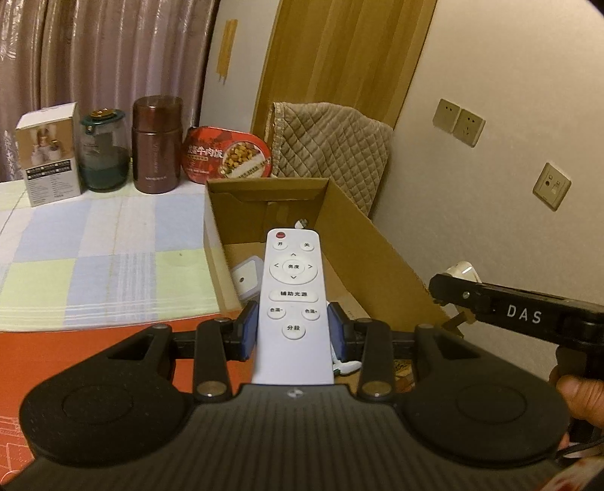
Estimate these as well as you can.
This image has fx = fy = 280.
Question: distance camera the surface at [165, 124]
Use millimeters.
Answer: 476 mm from the camera.

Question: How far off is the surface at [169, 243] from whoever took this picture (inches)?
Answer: Roughly 17.8 in.

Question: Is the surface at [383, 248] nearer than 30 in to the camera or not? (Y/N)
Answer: Y.

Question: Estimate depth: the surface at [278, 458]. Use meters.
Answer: It's roughly 0.040 m from the lens.

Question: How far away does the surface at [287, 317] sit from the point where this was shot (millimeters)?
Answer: Roughly 141 mm.

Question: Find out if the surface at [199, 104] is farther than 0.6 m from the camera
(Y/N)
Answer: Y.

